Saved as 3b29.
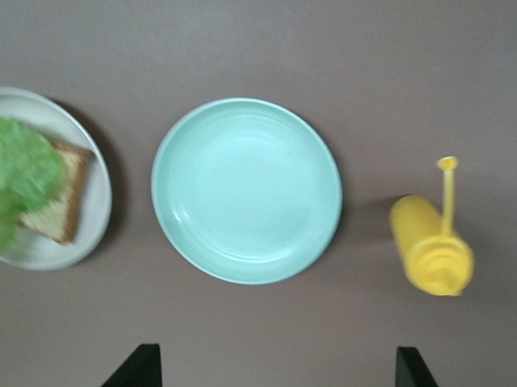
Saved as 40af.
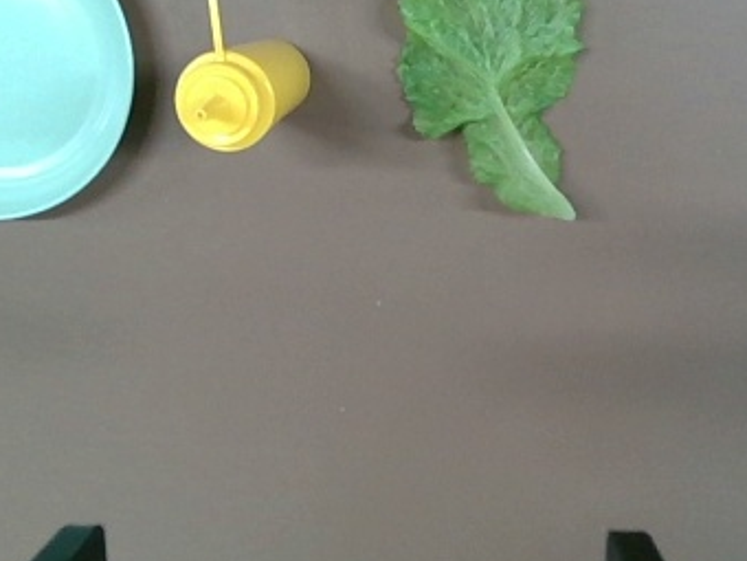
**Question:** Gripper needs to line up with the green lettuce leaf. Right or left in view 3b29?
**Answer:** Left

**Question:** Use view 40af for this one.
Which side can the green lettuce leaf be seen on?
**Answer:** Right

